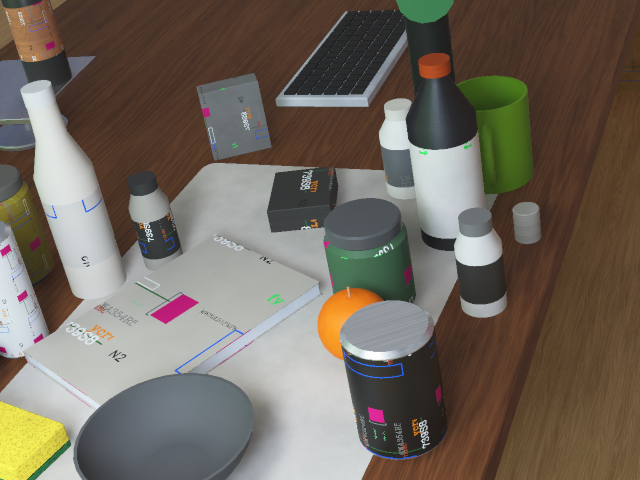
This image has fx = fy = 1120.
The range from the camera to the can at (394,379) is 85.1 cm.
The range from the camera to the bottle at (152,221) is 117.2 cm.
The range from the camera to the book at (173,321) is 109.3 cm.
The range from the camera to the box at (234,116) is 137.9 cm.
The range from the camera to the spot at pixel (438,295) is 108.2 cm.
